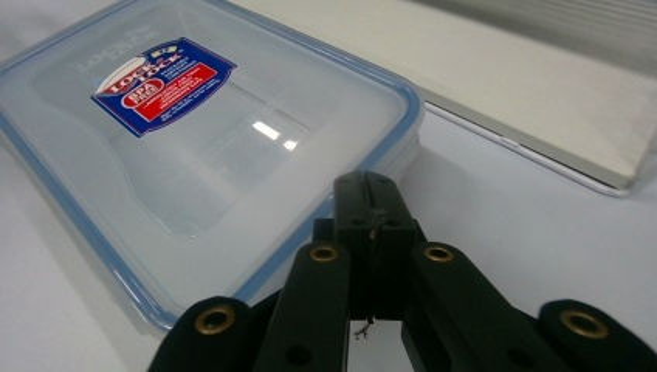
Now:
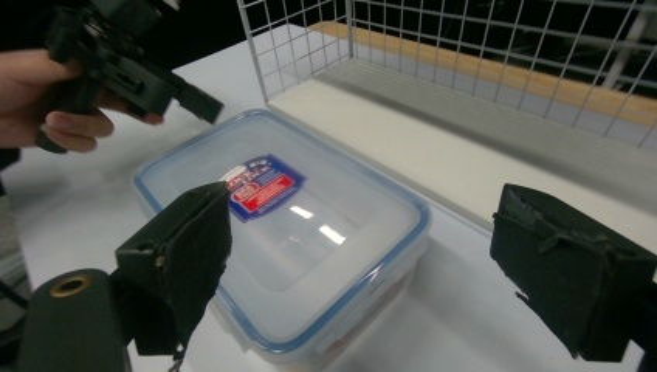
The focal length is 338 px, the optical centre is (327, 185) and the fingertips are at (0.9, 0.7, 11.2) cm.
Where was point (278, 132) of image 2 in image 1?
[195, 8]
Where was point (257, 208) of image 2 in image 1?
[161, 114]
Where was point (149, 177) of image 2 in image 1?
[2, 89]
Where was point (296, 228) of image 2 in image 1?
[219, 138]
